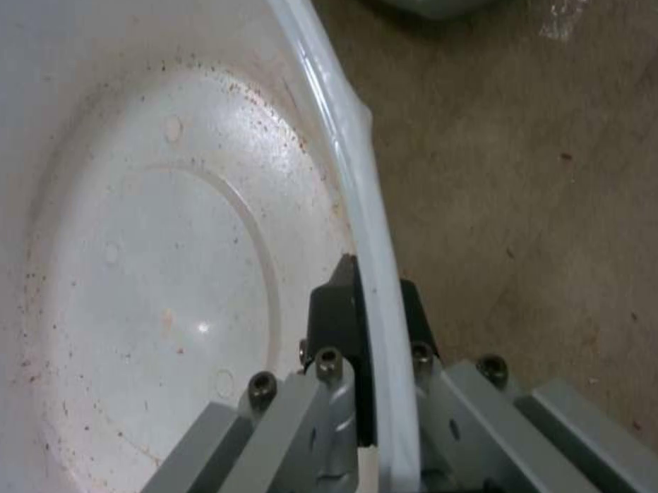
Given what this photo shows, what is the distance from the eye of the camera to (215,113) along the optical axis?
18.1 centimetres

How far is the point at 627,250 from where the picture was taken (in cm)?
57.6

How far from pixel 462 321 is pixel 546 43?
0.38 m

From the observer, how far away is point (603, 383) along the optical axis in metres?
0.60

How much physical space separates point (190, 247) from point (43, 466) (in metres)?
0.12

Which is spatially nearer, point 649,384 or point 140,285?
point 140,285

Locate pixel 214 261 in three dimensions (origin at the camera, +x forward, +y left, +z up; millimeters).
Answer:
(189, 63, -6)

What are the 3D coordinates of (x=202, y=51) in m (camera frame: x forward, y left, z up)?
(0.169, 0.063, 0.072)

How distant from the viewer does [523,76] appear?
0.57 metres

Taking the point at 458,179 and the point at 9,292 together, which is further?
the point at 458,179

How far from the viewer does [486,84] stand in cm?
59.3

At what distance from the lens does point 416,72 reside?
0.64 metres

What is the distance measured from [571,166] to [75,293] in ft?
2.19

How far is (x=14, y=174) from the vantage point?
0.18 m

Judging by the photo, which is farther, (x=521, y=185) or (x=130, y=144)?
(x=521, y=185)

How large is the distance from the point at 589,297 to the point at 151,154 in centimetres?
69.0

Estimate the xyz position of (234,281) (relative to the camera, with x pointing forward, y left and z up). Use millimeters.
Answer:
(189, 52, -14)

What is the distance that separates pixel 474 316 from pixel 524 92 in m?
0.30

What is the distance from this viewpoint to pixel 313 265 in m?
0.18

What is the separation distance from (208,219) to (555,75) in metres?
0.60

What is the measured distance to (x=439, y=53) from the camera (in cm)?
61.4
